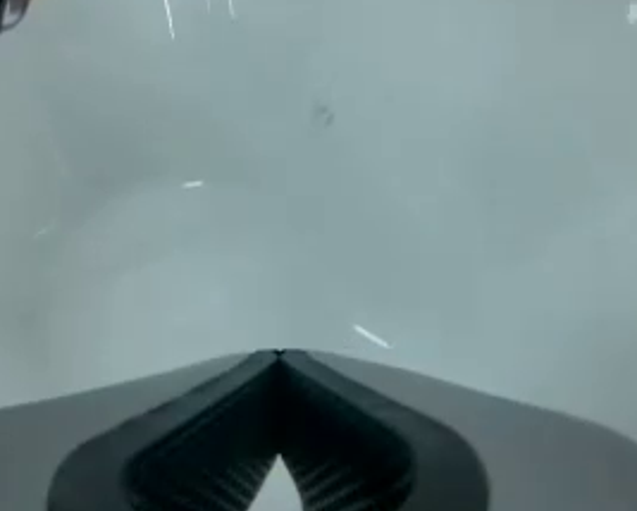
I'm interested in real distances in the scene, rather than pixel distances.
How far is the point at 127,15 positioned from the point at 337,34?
0.39 meters

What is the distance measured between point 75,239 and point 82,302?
127mm

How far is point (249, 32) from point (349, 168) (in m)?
0.24

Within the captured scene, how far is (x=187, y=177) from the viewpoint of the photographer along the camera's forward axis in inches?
24.66

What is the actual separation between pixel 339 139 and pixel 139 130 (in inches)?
15.17

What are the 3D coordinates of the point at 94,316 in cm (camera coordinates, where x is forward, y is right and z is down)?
(46.4, -30.8, 9.8)

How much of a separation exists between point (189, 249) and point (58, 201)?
25.8 centimetres

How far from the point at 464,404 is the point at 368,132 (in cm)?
35.4

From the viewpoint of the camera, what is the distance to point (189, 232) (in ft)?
1.84

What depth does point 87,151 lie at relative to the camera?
21.50 inches

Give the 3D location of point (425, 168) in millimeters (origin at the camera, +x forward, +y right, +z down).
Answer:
(374, 116, -90)

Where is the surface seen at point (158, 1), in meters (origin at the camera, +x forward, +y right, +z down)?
(0.450, -0.259, -0.398)

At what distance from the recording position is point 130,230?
1.829 feet

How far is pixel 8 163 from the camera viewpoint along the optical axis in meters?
0.45

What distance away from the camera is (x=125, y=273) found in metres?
0.51

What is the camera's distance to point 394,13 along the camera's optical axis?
0.29m

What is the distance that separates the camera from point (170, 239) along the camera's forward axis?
0.55 metres

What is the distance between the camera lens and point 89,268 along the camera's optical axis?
50.5cm
